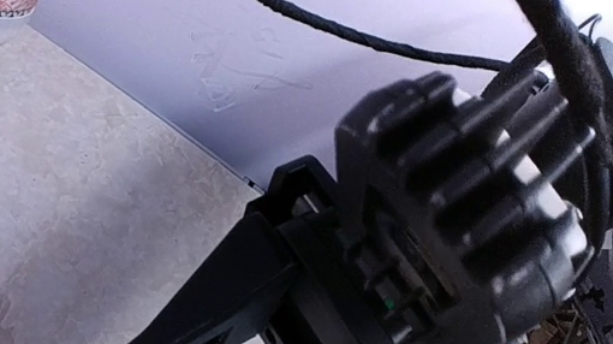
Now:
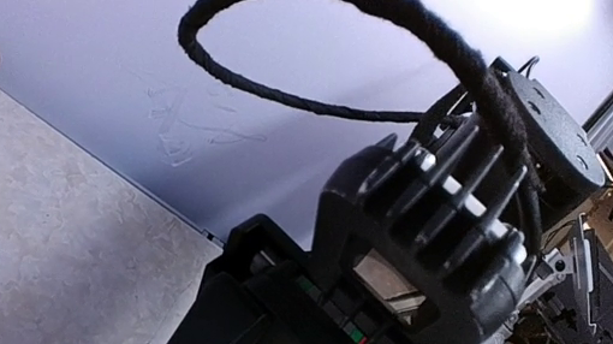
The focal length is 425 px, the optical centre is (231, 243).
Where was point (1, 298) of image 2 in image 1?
[37, 239]
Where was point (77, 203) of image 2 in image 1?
[117, 145]
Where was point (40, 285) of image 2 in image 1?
[77, 226]
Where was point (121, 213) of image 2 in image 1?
[162, 156]
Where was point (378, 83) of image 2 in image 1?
[428, 36]
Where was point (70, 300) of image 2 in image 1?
[108, 241]
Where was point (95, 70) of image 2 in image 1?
[136, 12]
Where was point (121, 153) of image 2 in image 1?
[162, 96]
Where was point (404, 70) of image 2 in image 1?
[455, 25]
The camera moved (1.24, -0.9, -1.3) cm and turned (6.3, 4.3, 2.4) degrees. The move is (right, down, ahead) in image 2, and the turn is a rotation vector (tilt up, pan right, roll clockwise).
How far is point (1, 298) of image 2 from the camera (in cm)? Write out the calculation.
In image 1: (37, 239)
Lens distortion: too large to triangulate
Estimated depth ≈ 33.9 cm
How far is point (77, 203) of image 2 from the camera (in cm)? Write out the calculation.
In image 1: (117, 145)
Lens distortion: too large to triangulate
Estimated depth ≈ 49.8 cm
